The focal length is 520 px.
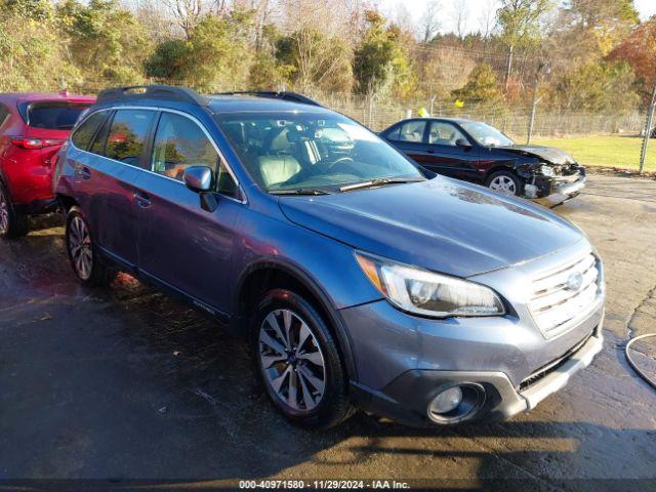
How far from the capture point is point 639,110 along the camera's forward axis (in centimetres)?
4541

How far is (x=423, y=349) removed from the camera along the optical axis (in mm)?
2268

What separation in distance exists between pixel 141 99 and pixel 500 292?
3.15 m

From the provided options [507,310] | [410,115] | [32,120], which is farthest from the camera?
[410,115]

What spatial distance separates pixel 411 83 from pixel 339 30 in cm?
731

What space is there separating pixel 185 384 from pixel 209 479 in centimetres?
90

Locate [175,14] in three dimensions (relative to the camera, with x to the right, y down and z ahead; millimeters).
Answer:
(-7548, -11462, 25906)

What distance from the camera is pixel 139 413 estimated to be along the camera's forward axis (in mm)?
2998

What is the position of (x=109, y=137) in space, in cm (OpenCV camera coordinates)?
(-185, -91, 441)

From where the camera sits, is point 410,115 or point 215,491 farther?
point 410,115

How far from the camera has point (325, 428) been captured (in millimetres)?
2744

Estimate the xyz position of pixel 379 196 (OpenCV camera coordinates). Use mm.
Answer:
(318, -305, 3209)

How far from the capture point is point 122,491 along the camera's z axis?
2422 millimetres

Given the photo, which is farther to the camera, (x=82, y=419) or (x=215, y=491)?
(x=82, y=419)

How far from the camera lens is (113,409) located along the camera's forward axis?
304 cm

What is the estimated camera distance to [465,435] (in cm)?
286

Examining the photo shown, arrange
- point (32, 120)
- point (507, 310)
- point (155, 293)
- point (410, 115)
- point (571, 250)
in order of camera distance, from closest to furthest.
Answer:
point (507, 310)
point (571, 250)
point (155, 293)
point (32, 120)
point (410, 115)

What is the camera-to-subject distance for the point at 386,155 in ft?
13.3

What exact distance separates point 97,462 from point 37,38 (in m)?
16.4

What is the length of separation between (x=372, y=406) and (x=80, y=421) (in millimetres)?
1680

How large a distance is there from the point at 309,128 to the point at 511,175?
19.7 ft

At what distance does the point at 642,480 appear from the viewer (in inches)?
98.8

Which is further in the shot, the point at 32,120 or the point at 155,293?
the point at 32,120
